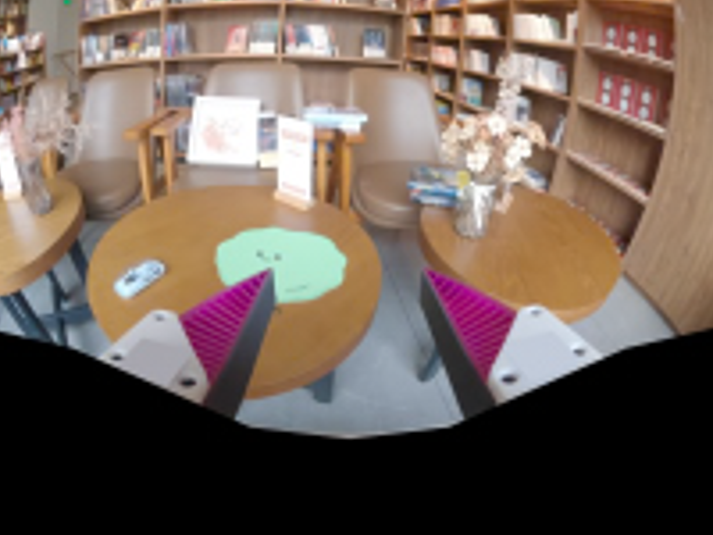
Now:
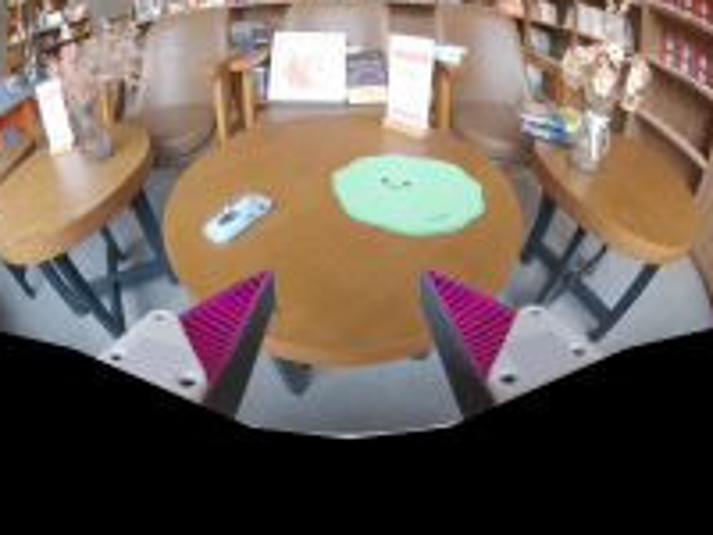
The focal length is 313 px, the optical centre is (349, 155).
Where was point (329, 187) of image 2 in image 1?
[213, 257]
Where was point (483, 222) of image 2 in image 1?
[338, 294]
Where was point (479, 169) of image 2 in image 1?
[350, 242]
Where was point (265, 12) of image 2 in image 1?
[198, 66]
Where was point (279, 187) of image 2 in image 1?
[174, 254]
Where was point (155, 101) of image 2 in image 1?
[91, 154]
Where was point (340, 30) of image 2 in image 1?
[255, 95]
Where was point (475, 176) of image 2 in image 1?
[344, 249]
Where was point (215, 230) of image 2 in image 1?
[122, 287]
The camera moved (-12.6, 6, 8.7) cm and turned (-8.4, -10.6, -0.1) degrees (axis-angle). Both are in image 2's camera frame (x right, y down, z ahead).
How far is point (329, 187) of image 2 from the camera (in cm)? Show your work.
Match in image 1: (213, 257)
Lens distortion: too large to triangulate
Estimated depth ≈ 51.8 cm
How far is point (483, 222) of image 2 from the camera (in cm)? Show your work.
Match in image 1: (338, 294)
Lens distortion: too large to triangulate
Estimated depth ≈ 43.6 cm
